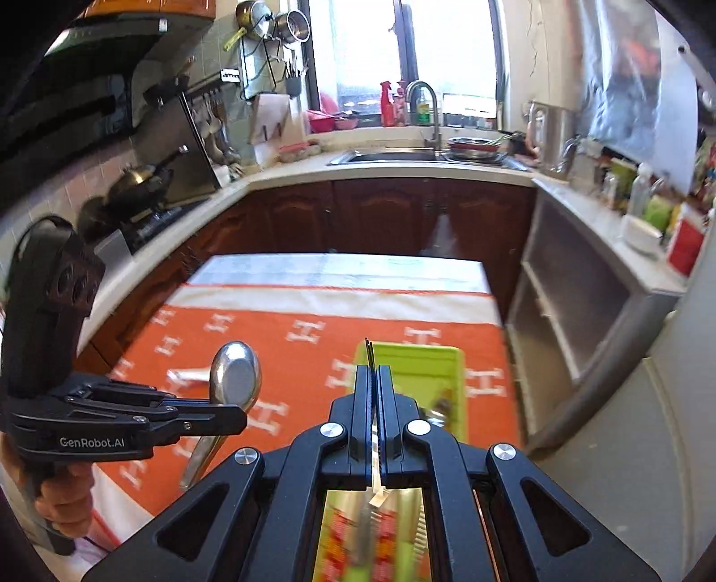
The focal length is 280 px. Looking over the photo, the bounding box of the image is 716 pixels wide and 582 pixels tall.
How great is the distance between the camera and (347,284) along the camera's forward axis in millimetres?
498

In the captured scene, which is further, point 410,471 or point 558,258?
point 558,258

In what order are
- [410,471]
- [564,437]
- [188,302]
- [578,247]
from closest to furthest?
[410,471] → [188,302] → [578,247] → [564,437]

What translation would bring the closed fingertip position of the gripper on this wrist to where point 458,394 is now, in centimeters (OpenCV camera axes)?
(9.1, 5.5, 13.6)

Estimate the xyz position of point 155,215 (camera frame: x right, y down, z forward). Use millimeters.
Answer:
(-761, -322, 718)

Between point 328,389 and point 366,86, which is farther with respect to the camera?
point 366,86

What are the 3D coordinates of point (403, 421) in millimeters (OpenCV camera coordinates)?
(11, 38, 85)

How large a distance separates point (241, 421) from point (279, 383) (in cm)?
21.8

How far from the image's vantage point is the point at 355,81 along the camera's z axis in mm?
1166

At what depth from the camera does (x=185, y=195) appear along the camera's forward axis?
2.960 feet

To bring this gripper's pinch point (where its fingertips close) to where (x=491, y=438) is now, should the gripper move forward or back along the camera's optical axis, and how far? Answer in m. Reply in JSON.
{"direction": "forward", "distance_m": 0.127}

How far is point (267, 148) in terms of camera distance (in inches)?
42.68

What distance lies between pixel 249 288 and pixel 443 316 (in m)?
0.370

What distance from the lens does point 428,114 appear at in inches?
45.05

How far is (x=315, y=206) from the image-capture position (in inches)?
38.13

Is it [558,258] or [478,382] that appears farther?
[558,258]

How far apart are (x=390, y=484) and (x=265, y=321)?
406 millimetres

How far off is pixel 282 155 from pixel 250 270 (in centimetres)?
89.3

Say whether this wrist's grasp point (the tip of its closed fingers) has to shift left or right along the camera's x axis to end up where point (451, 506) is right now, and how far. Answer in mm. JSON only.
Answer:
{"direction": "right", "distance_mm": 17}

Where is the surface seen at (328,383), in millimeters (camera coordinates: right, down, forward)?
(-52, 96, 333)

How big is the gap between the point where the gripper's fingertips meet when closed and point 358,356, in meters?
0.237

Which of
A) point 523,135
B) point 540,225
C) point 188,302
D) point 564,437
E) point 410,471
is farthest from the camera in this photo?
point 523,135

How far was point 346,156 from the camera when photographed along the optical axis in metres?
1.097

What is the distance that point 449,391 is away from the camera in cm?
30.5

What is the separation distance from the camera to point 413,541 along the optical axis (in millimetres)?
179

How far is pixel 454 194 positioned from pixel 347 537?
3.183 feet

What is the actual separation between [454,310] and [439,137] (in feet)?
3.528
